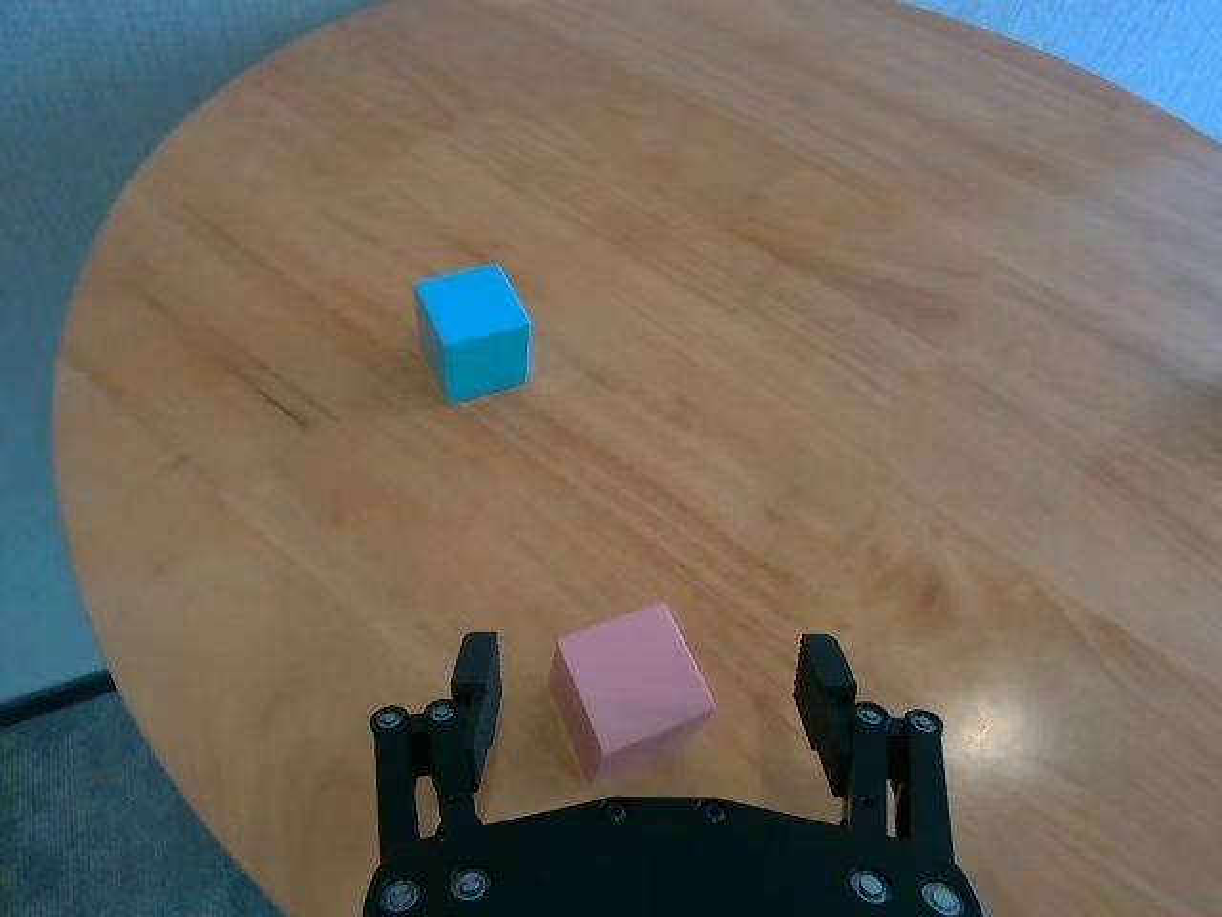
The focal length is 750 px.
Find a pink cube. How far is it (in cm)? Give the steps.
Location: (632, 686)
Edges: (594, 626), (653, 743)
Apparent size = √((653 − 594)² + (743 − 626)²) = 131 px
Real size ≈ 3.0 cm
Distance from the camera = focal length × real size ÷ apparent size = 750 × 3.0 ÷ 131 = 17.2 cm
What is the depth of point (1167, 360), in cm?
31.6
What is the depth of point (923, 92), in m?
0.426
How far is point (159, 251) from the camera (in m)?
0.285
